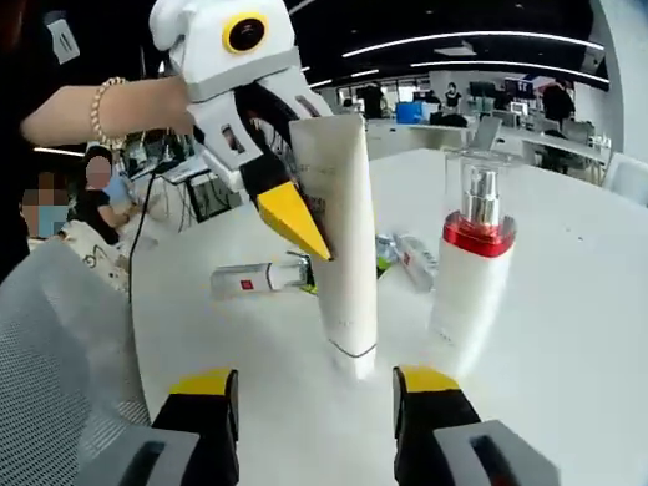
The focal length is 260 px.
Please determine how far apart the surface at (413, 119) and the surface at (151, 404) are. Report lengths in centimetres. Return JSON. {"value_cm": 303.5}
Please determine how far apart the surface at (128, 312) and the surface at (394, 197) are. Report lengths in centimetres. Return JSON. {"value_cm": 55.5}
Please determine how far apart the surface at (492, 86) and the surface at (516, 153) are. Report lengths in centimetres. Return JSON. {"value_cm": 354.3}
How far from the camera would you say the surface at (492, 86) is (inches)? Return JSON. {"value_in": 145.5}
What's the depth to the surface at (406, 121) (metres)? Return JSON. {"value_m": 2.592}
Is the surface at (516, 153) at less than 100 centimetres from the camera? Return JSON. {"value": false}
